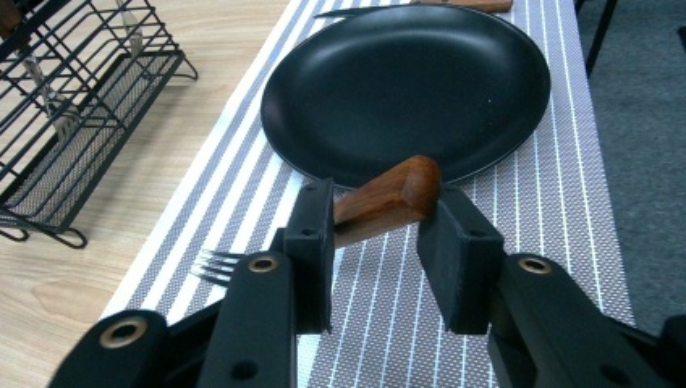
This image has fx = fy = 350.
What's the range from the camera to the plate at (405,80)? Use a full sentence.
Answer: The depth at the plate at (405,80) is 293 millimeters.
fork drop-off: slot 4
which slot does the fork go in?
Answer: Slot 4
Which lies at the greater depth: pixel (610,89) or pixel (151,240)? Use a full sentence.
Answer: Given pixel (610,89) and pixel (151,240), the farther one from the lens is pixel (610,89).
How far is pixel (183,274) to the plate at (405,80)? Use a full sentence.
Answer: The real-world distance between pixel (183,274) and the plate at (405,80) is approximately 226 millimeters.
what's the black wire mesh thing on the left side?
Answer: A cutlery rack
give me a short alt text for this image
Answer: A gripper holds a wooden-handled fork over a striped placemat beside a black plate.
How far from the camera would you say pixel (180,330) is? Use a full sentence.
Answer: The range from the camera to pixel (180,330) is 64 millimeters.
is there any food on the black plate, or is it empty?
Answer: Empty
